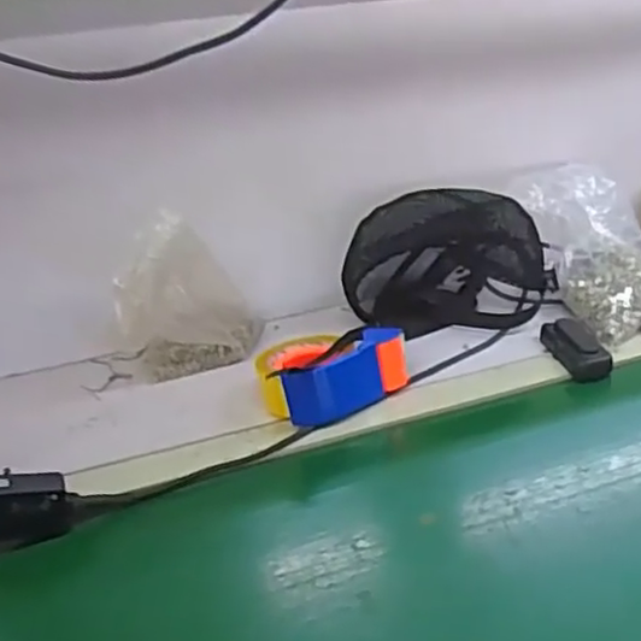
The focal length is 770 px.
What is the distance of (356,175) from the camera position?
111.7 centimetres

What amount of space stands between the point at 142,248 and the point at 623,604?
0.596 meters

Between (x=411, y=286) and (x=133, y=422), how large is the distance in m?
0.392

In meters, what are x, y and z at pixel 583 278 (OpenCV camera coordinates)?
(0.326, -0.052, 0.943)

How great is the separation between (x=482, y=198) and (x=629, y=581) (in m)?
0.495

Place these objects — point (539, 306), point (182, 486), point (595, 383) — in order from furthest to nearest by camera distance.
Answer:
1. point (539, 306)
2. point (595, 383)
3. point (182, 486)

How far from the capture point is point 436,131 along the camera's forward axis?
1.118 meters

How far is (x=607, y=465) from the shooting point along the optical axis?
0.702 metres

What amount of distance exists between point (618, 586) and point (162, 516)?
1.377ft

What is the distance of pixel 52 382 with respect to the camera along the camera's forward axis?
2.933 ft

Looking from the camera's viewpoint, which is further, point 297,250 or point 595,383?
point 297,250

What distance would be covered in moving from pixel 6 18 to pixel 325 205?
1.505ft

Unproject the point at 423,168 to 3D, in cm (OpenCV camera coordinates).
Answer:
(14.9, -20.8, 113.3)

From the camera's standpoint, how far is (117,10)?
822 mm

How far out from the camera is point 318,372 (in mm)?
809

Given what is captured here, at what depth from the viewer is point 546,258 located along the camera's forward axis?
0.987 metres

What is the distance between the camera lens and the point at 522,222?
3.034 feet

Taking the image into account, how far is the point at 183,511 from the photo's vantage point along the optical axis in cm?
73.6

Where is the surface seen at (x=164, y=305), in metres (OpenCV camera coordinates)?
(-0.163, -0.010, 0.892)

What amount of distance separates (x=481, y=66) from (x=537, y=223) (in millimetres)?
272

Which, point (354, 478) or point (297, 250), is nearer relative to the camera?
point (354, 478)

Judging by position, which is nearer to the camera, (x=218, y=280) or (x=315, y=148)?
(x=218, y=280)

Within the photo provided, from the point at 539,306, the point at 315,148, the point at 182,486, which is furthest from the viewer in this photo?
the point at 315,148
